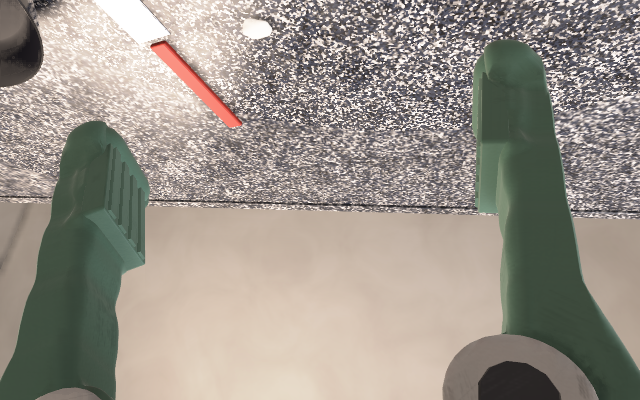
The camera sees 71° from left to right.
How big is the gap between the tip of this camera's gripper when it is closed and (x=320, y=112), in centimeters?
57.1

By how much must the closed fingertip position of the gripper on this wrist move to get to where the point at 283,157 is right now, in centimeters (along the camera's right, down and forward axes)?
(-6.1, -5.6, 69.4)

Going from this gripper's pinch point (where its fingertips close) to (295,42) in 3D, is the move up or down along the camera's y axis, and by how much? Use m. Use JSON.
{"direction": "up", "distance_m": 0.177}

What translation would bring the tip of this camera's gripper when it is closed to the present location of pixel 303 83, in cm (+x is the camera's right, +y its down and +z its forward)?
(-1.7, -14.3, 50.2)

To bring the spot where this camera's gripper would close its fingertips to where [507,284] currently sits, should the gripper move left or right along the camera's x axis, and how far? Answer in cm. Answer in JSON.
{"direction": "right", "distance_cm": 3.7}

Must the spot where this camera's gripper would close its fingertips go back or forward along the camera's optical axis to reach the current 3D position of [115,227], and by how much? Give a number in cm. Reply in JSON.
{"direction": "back", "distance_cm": 2.6}

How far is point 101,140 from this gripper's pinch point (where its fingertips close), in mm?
55

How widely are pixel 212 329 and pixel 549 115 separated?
8.540 feet

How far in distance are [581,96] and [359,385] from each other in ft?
6.526

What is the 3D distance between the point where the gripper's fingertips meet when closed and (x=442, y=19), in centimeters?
44.7

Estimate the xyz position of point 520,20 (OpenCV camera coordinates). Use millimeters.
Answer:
(226, -202, 504)

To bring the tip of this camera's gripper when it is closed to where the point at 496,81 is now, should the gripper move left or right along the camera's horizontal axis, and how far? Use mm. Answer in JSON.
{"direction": "right", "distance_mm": 50}

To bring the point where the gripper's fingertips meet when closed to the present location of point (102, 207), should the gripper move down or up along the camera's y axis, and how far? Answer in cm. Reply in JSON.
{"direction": "down", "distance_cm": 2.4}

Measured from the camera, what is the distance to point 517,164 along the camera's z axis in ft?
0.289

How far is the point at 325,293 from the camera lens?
2.503m

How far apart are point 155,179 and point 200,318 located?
1.765 meters

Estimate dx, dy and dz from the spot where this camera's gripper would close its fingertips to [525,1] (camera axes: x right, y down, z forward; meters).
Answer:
(0.228, -0.191, 0.348)

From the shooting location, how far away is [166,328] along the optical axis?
8.355 feet

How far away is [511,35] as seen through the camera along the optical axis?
524 mm

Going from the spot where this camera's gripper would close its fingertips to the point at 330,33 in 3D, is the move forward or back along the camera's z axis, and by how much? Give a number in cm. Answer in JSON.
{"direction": "forward", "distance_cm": 41.4}
